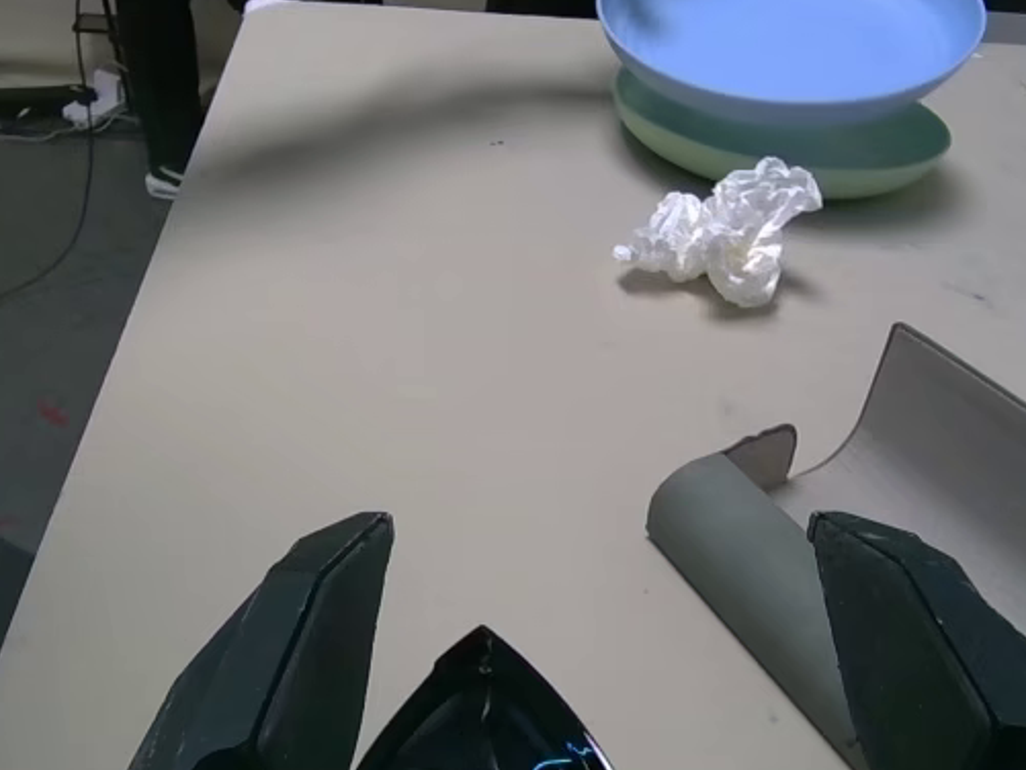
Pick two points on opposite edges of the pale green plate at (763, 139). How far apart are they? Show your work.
True span ~ 16.1 cm
Endpoints: (625, 123), (936, 159)
Apparent span = sqrt((936 - 625)**2 + (159 - 123)**2) = 313 px
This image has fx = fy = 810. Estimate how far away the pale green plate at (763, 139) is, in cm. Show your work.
Distance from the camera = focal length * true span / apparent span = 810 * 16.1 / 313 = 41.7 cm
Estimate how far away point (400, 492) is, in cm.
23.6
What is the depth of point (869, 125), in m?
0.443
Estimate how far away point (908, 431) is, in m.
0.243
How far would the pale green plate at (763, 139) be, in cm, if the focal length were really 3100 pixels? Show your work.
Distance from the camera = focal length * true span / apparent span = 3100 * 16.1 / 313 = 159.5 cm
